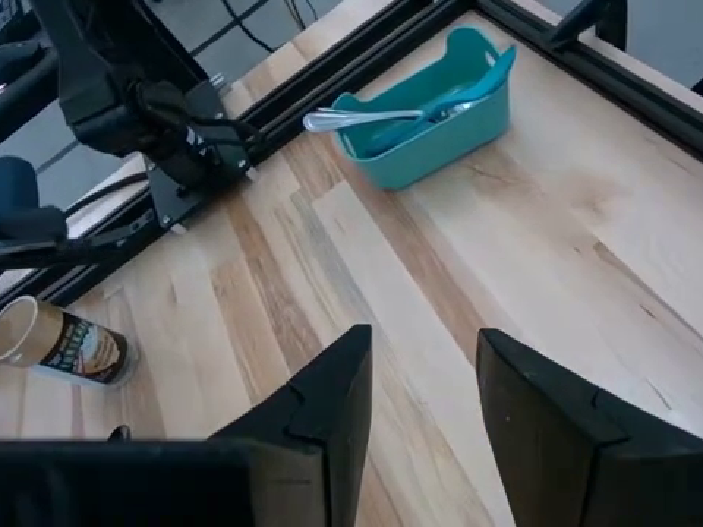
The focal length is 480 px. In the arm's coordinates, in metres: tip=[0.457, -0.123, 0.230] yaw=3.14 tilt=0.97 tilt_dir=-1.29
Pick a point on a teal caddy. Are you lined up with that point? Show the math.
Teal caddy: at (418, 109)
Where the gripper would land, going straight down: (544, 481)
Gap right in the picture ≈ -0.062 m
Gap up in the picture ≈ 0.345 m
Picture right, in the arm's axes = (cos(yaw), sin(yaw)) = (cos(3.14), sin(3.14)) = (-1.000, 0.002)
Picture up, in the arm's axes = (-sin(yaw), cos(yaw)) = (-0.002, -1.000)
Move = gap right × picture right + gap up × picture up = -0.062 × (-1.000, 0.002) + 0.345 × (-0.002, -1.000) = (0.061, -0.345) m
Goal = tip + move = (0.457, -0.123) + (0.061, -0.345) = (0.518, -0.468) m
Length of the move = √(0.061² + (-0.345)²) = 0.350 m
Lined up (within 0.02 m)? 0.350 ≥ 0.02, so no
